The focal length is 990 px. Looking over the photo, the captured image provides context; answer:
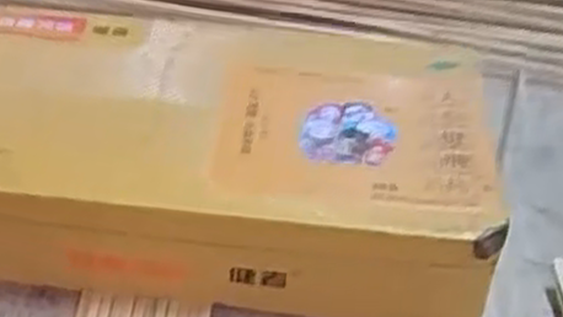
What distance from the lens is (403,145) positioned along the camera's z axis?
0.312 m

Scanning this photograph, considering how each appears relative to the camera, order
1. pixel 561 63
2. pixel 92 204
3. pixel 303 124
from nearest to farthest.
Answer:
pixel 92 204 → pixel 303 124 → pixel 561 63

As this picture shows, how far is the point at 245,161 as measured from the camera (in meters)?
0.301

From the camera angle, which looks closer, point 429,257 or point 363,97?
point 429,257

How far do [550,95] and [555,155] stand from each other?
0.037 metres

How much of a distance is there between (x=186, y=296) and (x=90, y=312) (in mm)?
29

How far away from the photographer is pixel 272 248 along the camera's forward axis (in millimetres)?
285

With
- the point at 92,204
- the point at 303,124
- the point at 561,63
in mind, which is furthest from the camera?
the point at 561,63

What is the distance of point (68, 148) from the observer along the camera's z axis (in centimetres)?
29.2

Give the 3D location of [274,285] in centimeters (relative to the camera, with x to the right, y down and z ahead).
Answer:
(-0.2, 3.8, 29.4)

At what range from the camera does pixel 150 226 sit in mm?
280

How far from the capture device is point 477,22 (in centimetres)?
43.6

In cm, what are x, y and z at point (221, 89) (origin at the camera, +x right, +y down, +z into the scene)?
(-2.0, -2.3, 32.9)

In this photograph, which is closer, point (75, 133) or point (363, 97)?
point (75, 133)

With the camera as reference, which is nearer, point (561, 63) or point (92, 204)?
point (92, 204)

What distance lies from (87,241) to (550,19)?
241 millimetres

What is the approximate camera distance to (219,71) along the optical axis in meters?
0.337

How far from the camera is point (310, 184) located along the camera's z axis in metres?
0.296

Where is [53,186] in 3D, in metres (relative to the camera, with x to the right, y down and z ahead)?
(-0.066, 0.008, 0.281)

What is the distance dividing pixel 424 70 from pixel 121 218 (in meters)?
0.125

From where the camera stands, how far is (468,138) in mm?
313

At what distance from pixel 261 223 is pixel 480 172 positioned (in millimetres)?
70

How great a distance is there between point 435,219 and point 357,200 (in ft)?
0.074
